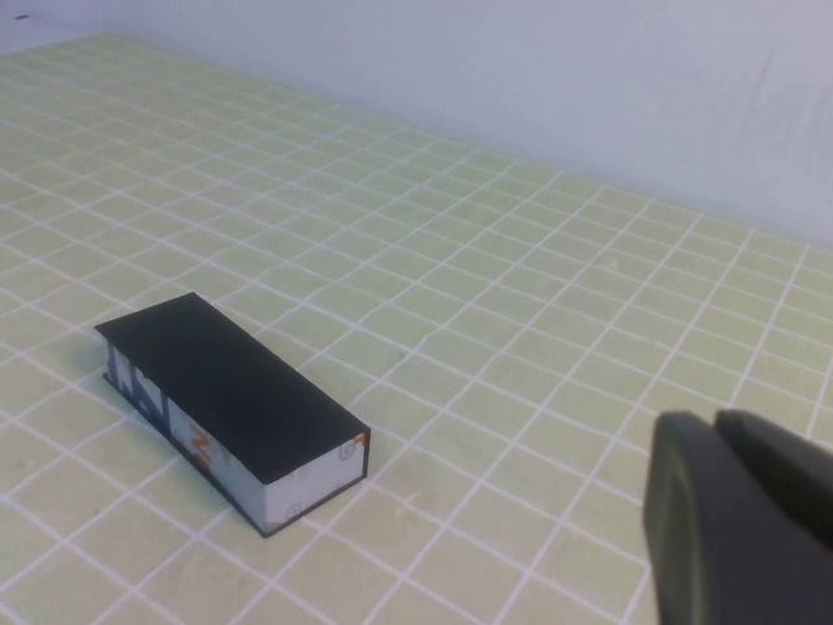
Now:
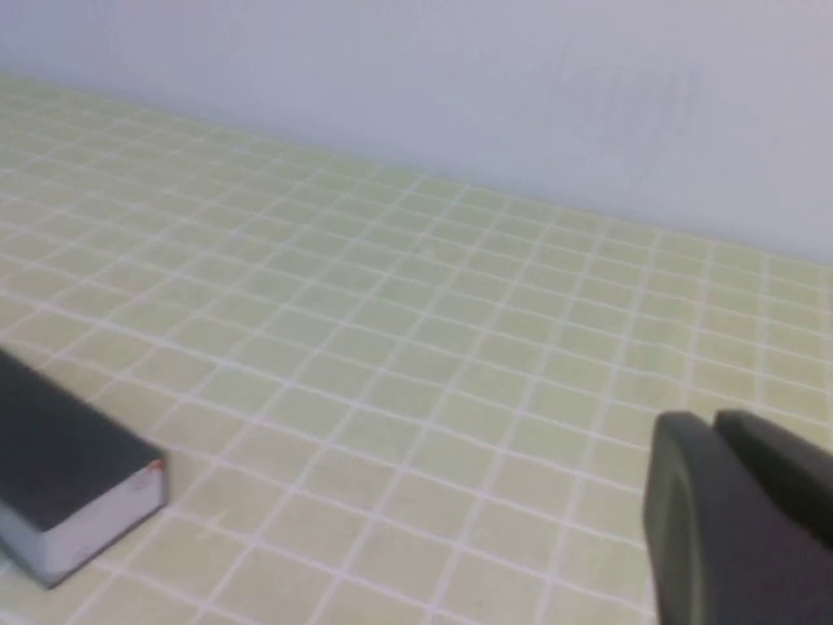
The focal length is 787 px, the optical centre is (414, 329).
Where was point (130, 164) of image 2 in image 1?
[325, 157]
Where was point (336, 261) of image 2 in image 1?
[519, 265]
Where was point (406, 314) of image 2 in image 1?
[590, 324]
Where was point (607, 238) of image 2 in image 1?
[802, 269]
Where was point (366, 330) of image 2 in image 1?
[550, 336]
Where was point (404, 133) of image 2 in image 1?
[590, 144]
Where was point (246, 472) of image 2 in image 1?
[437, 459]
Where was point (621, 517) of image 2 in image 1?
hidden
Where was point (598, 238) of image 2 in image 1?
[792, 268]
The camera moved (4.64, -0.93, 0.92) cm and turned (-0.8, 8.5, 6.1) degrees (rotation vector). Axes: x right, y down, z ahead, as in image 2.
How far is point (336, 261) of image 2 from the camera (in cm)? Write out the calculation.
Same point in image 1: (519, 265)
Lens distortion: small
With the camera's turn undone = (519, 265) rotated by (0.8, -8.5, -6.1) degrees = (394, 250)
Disparity in x = 394 - 336 = 58 px
Pixels from centre = 394 - 414 = -20 px
Depth = (focal length · move right - pixels from centre · move ahead) / disparity = (787 · 4.64 - (-20) · 0.92) / 58 = (3651.68 - (-18.4)) / 58 = 3670.08 / 58 = 63.3 cm
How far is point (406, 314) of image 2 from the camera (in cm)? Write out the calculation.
Same point in image 1: (590, 324)
Lens distortion: small
With the camera's turn undone = (590, 324) rotated by (0.8, -8.5, -6.1) degrees = (469, 301)
Disparity in x = 469 - 406 = 63 px
Pixels from centre = 469 - 414 = 55 px
Depth = (focal length · move right - pixels from centre · move ahead) / disparity = (787 · 4.64 - 55 · 0.92) / 63 = (3651.68 - 50.6) / 63 = 3601.08 / 63 = 57.2 cm
